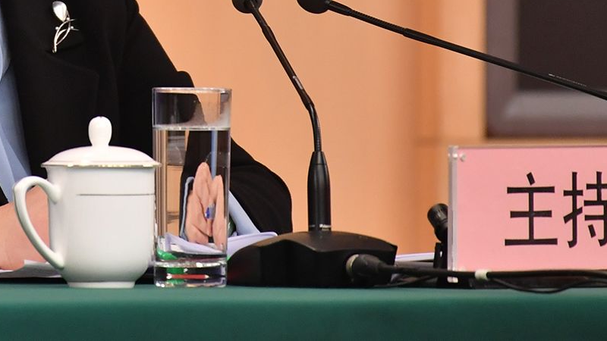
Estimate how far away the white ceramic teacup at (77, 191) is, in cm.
685.7
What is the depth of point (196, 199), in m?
6.898
